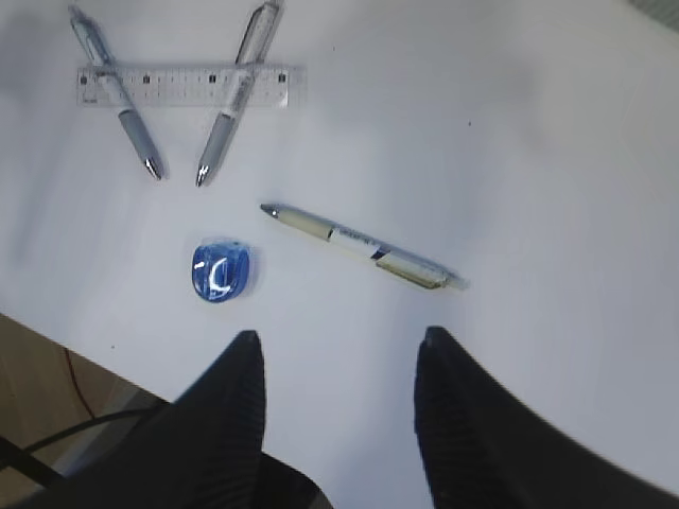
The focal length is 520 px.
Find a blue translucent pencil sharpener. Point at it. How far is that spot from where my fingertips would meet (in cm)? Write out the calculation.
Where the fingertips would meet: at (336, 343), depth ≈ 12.1 cm
Blue translucent pencil sharpener: at (220, 273), depth ≈ 35.9 cm
Forward = object depth - fingertip depth = 35.9 - 12.1 = 23.8 cm
Right of the fingertips ≈ -8.3 cm
Down from the fingertips ≈ 0.1 cm
Total distance = sqrt(forward^2 + right^2 + down^2) = sqrt(23.8^2 + (-8.3)^2 + 0.1^2) = 25.2 cm
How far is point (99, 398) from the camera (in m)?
1.306
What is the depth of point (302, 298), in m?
0.367
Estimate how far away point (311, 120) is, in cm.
36.4
